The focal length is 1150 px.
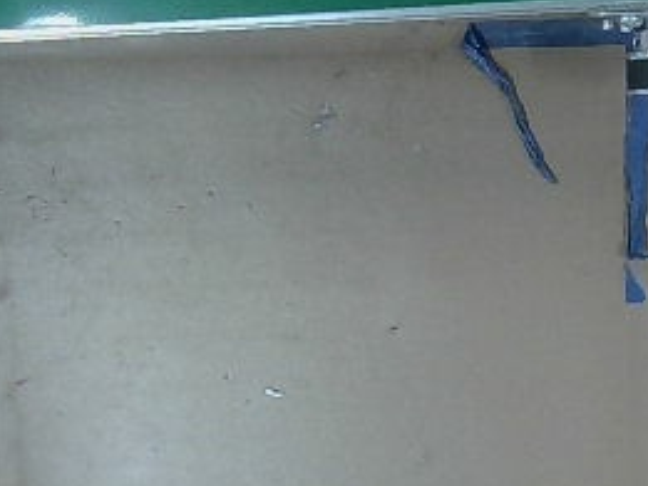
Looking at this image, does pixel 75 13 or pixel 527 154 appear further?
pixel 527 154

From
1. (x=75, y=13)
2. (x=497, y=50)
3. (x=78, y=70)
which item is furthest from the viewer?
(x=78, y=70)

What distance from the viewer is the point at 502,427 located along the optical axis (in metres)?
0.44

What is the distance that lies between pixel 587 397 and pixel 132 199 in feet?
0.63

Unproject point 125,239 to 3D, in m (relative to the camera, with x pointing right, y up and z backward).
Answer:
(-0.076, 0.001, -0.457)

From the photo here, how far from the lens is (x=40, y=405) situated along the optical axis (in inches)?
18.51

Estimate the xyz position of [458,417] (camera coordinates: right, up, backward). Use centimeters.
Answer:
(5.2, -6.8, -44.3)

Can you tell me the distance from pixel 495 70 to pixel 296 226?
0.10 m

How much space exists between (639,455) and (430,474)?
0.268 ft

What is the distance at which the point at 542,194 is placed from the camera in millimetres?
428

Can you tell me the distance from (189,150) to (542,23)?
0.14 metres

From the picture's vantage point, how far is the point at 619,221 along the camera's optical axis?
424 millimetres

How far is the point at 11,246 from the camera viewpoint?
46.5 cm

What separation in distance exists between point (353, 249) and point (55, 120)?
124 mm

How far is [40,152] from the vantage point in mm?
458

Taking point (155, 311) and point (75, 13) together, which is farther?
point (155, 311)

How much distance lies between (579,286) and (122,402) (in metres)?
0.18

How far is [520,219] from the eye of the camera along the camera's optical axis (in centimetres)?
43.0

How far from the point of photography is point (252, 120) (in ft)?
1.46

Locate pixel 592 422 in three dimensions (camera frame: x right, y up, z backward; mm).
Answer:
(103, -70, -434)

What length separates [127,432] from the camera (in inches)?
18.33

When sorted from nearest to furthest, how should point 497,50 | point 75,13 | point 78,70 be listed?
point 75,13 < point 497,50 < point 78,70

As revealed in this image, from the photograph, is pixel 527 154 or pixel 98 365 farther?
pixel 98 365
